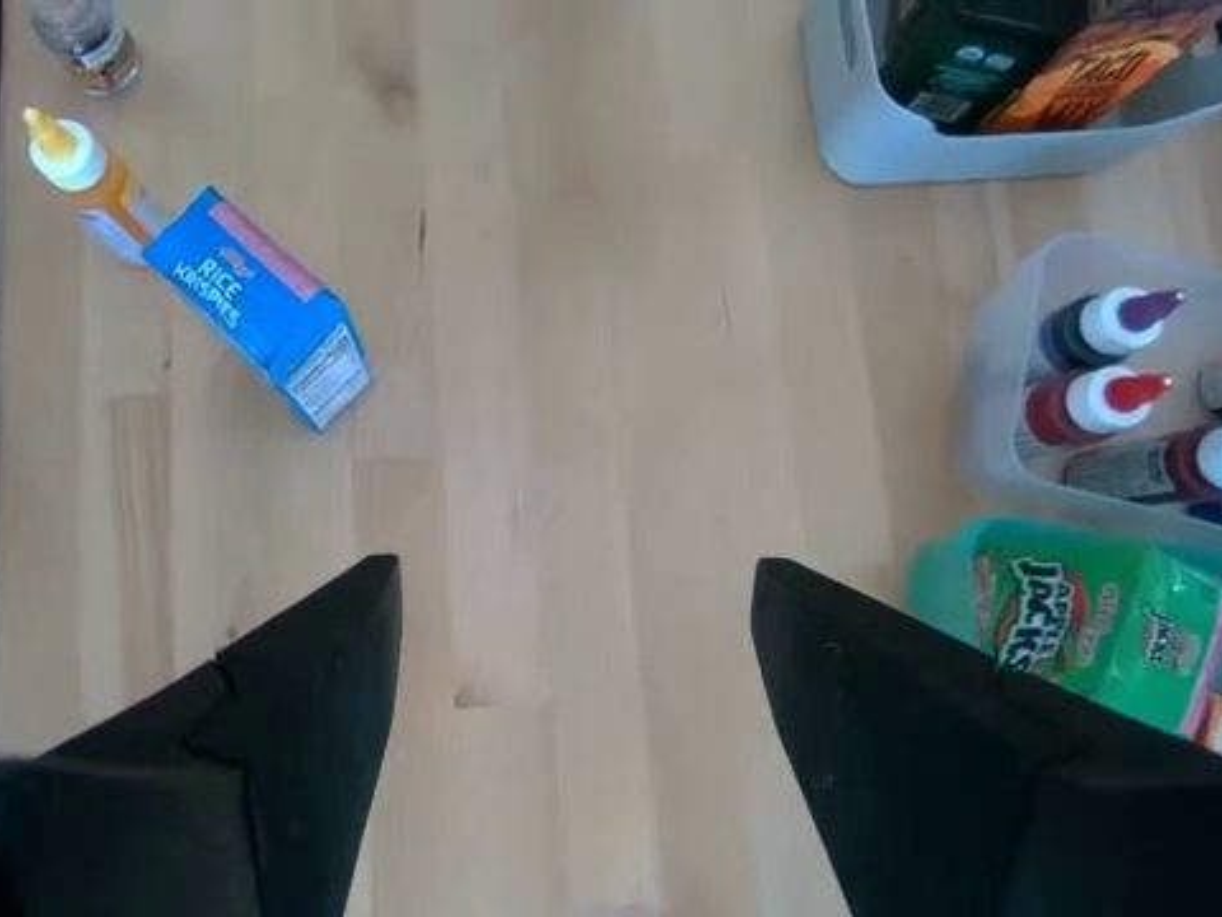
Tell me the width of the bottle @ (1090, 403) in the real world. Reply in plain English.
Around 1.2 in, I'd say.

Let me know the depth of the bottle @ (1090, 403). Reply in plain English.
About 13.9 in from the camera.

